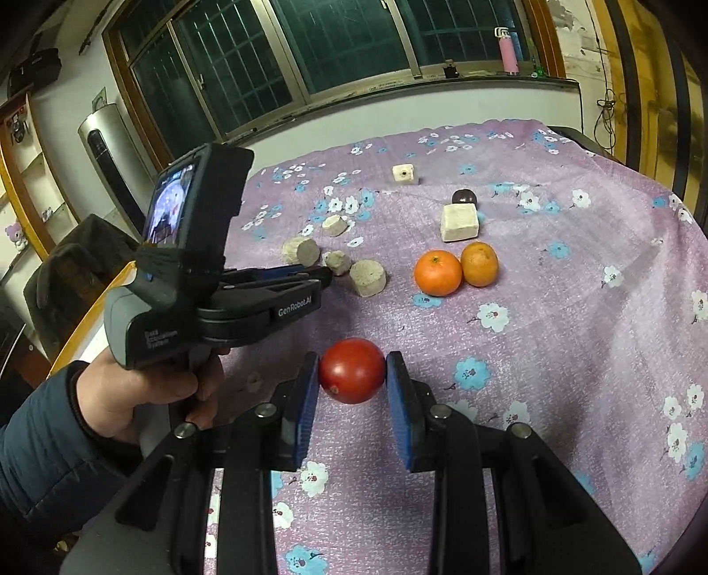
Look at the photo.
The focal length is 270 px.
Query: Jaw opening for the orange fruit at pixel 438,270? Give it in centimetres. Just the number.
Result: 3.5
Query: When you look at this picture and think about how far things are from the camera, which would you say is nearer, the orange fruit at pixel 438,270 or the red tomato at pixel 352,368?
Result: red tomato
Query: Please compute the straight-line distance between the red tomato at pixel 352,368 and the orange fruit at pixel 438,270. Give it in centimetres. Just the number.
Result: 10.6
